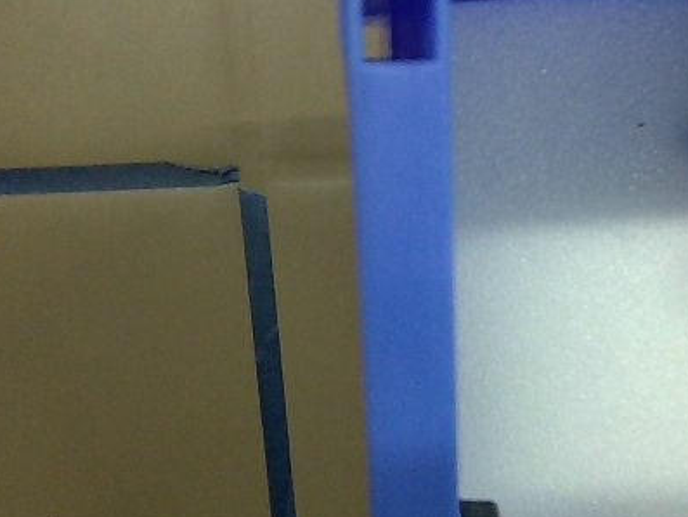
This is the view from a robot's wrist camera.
[INFO] depth of the point at (387, 162): 8.6 cm
[INFO] camera range gap the point at (59, 106) over the point at (676, 196): 7.5 cm
[INFO] est. distance the point at (59, 106) to the point at (676, 196): 21.7 cm
[INFO] proximity winner the point at (215, 445) vs the point at (650, 420): the point at (650, 420)
[INFO] the point at (571, 406) distance from viewpoint: 24.1 cm
[INFO] the point at (212, 200) camera depth: 30.4 cm
